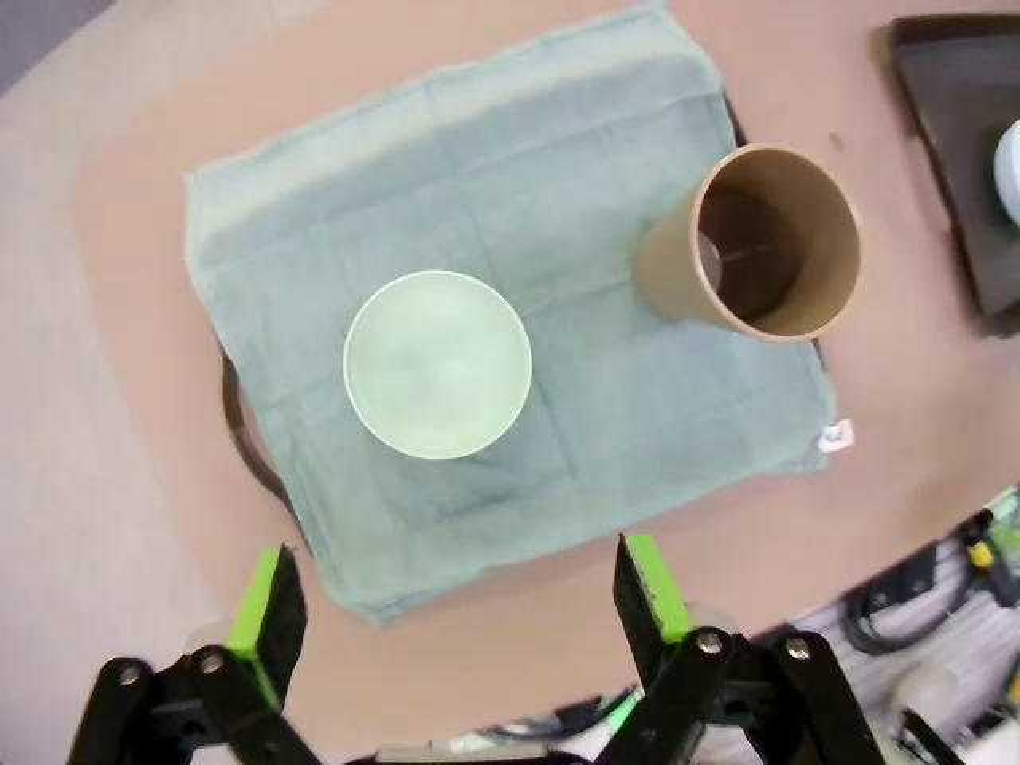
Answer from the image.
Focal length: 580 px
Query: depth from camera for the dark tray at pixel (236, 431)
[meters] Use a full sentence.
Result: The camera sees the dark tray at pixel (236, 431) at a depth of 0.384 meters.
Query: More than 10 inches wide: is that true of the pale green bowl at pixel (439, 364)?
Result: no
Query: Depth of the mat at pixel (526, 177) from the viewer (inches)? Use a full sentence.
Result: Relative to the camera, the mat at pixel (526, 177) sits at a depth of 14.8 inches.
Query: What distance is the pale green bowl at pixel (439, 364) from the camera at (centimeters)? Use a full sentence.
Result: Looking through the camera, the pale green bowl at pixel (439, 364) is about 39.3 centimeters away.
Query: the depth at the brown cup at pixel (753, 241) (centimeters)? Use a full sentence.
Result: In this image, the depth of the brown cup at pixel (753, 241) is roughly 34.5 centimeters.
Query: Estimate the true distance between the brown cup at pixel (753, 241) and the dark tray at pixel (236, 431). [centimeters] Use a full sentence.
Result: The brown cup at pixel (753, 241) and the dark tray at pixel (236, 431) are 37.7 centimeters apart.
